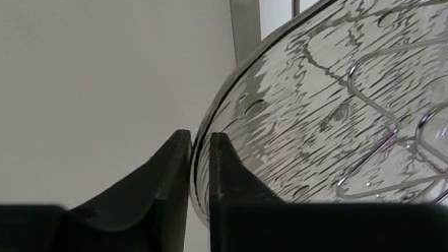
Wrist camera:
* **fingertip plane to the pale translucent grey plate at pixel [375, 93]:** 2.9 cm.
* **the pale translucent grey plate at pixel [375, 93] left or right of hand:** Right.
